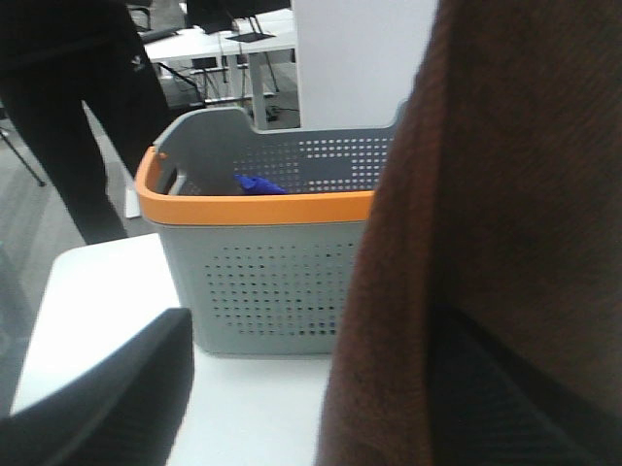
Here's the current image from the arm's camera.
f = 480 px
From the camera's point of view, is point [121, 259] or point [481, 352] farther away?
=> point [121, 259]
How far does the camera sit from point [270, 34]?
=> Roughly 164.2cm.
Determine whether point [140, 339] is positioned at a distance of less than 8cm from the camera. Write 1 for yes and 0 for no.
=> 0
